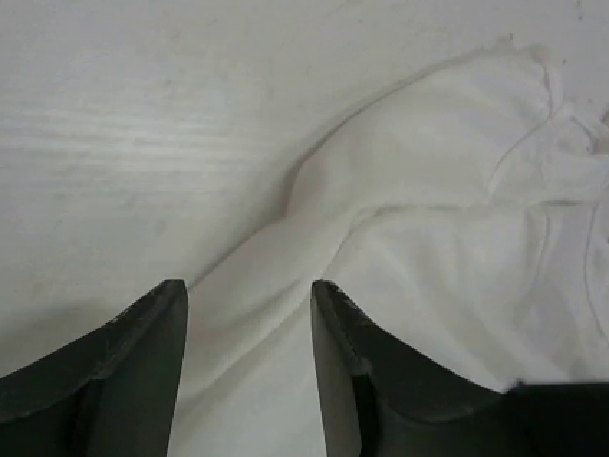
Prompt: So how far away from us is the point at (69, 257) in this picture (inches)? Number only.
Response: 6.5

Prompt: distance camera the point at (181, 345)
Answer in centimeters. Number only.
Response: 15.6

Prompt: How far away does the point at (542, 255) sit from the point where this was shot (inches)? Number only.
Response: 12.6

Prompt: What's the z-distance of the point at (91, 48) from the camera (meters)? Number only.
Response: 0.170

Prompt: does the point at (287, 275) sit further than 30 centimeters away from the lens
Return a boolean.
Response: False

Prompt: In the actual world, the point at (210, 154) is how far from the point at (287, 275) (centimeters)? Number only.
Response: 5.1

